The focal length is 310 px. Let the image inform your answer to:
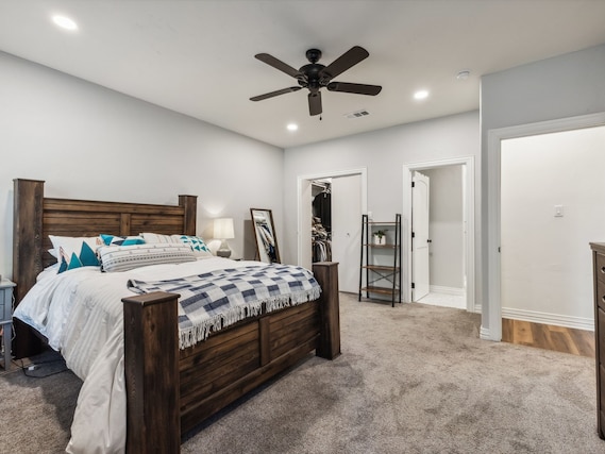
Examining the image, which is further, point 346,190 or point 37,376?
point 346,190

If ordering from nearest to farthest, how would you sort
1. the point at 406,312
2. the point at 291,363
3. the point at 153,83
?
the point at 291,363, the point at 153,83, the point at 406,312

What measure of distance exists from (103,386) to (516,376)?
2.73m

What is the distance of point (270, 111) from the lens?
13.3 ft

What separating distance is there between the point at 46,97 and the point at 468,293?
529cm

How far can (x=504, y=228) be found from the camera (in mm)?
3825

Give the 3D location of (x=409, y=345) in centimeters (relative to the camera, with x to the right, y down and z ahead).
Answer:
(104, 115, 297)

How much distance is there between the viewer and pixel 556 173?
11.5 feet

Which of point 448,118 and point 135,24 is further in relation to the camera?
point 448,118

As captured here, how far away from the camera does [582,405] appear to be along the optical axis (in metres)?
1.93

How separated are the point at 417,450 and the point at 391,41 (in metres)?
2.89

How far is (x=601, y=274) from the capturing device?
1.58 m

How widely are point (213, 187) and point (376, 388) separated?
140 inches

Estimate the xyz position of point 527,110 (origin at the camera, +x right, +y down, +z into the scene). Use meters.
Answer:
(2.16, -1.12, 2.91)

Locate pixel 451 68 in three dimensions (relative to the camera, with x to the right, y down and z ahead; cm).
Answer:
(147, -156, 301)

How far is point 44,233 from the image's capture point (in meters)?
2.89

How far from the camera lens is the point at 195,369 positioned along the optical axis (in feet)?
5.54

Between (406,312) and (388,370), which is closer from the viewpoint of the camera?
(388,370)

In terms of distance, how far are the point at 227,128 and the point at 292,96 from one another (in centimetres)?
162

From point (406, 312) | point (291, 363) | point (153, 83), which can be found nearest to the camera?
point (291, 363)

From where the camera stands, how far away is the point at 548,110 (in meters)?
2.82

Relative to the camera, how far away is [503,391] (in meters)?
2.11

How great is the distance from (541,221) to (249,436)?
3.86m
